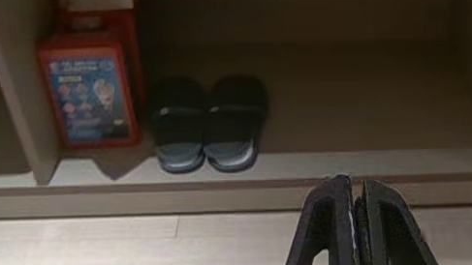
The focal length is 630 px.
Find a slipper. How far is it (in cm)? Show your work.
Location: (238, 96)
Edges: (206, 120), (261, 127)
Size in pixels = √((261 - 206)² + (127 - 120)²) = 55 px
Real size ≈ 10.0 cm
Depth = focal length · real size / size in pixels = 630 · 10.0 / 55 = 114.5 cm
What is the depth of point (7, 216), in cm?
110.5
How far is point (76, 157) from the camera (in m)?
1.12
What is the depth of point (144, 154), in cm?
112.2
